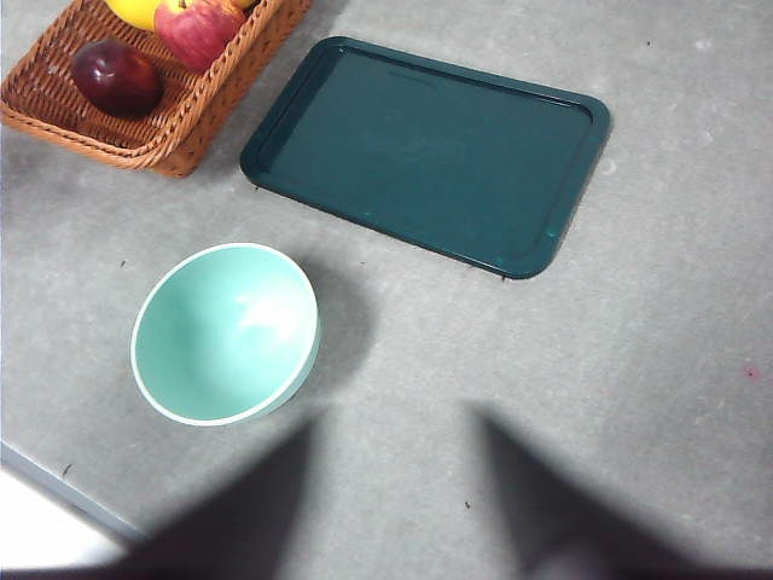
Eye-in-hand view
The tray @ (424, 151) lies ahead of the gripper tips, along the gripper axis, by 0.34 meters.
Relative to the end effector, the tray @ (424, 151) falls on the right.
